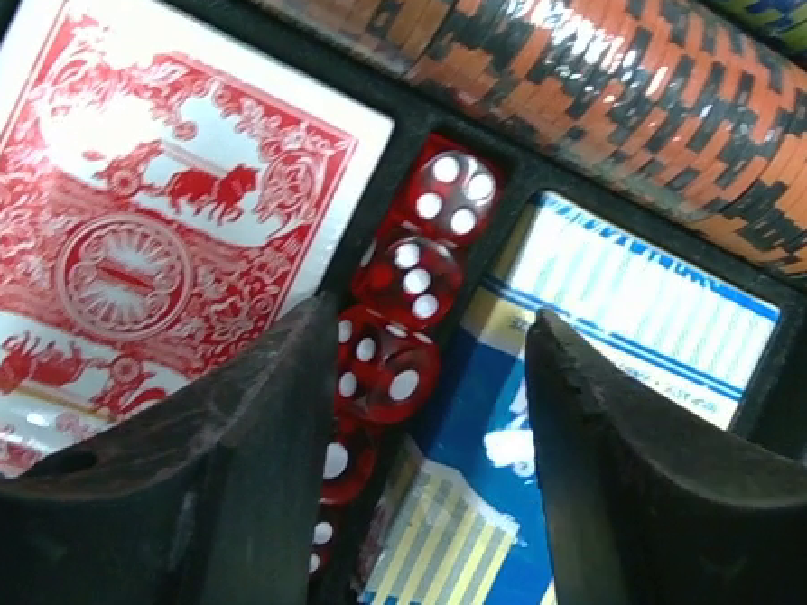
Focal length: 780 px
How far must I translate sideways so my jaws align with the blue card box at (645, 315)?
Maybe 4.6 cm to the right.
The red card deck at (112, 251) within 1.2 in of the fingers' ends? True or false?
false
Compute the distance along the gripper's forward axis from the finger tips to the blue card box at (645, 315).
Roughly 0.8 cm.
